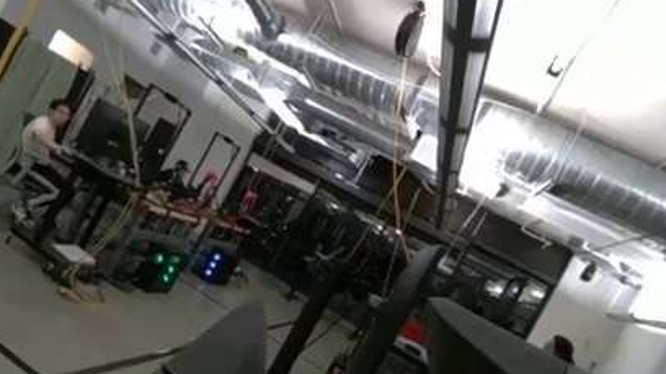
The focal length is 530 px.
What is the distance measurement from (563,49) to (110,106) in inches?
139.95

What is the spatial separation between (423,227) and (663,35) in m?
2.994

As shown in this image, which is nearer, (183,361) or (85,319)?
(183,361)

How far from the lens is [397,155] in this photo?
5.499 m

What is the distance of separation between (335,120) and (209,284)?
231.6cm

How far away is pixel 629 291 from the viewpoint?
5.197m

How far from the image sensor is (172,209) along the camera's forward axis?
17.061 ft

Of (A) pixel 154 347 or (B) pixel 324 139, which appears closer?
(A) pixel 154 347

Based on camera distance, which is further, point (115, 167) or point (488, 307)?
point (488, 307)

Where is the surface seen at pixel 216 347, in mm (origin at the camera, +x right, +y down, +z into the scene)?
(-18, 25, 79)

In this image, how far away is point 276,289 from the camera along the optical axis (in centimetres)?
575.1

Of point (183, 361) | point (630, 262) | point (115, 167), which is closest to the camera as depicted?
point (183, 361)

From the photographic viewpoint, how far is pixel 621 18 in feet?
9.723

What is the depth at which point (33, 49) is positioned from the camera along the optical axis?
5301mm

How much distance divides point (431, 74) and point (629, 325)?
119.69 inches

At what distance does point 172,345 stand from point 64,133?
2326mm

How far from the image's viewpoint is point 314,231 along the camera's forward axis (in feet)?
18.676

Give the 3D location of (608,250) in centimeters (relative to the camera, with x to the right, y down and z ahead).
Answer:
(251.7, 59.5, 501.0)

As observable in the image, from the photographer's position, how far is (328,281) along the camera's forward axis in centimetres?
129.7

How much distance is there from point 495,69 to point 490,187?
1.579 meters

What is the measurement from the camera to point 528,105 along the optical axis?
4.357 m

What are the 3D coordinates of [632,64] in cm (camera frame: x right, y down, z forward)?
(175.0, -71.2, 328.4)

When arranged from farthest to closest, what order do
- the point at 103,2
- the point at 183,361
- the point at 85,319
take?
the point at 103,2, the point at 85,319, the point at 183,361
